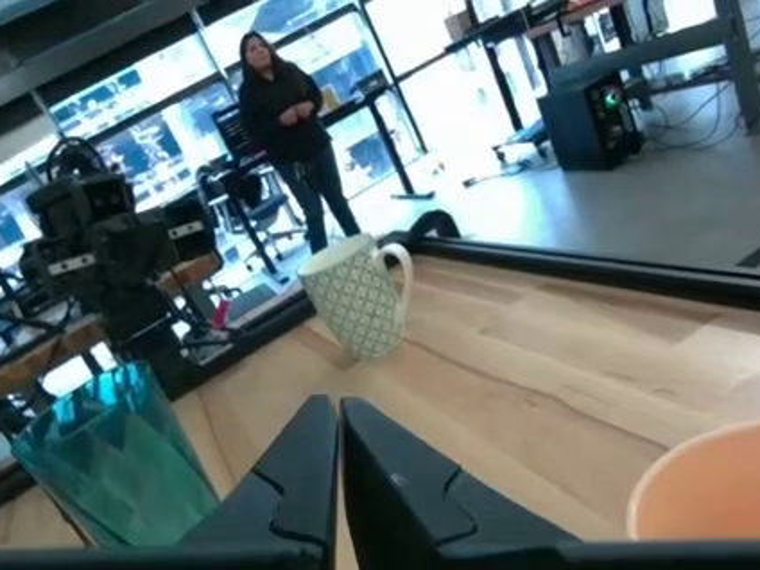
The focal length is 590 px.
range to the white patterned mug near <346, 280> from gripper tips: 18 inches.
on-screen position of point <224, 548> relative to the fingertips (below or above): Below.
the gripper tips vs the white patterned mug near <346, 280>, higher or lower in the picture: Lower.
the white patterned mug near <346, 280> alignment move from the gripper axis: Right 1 inch, down 4 inches.
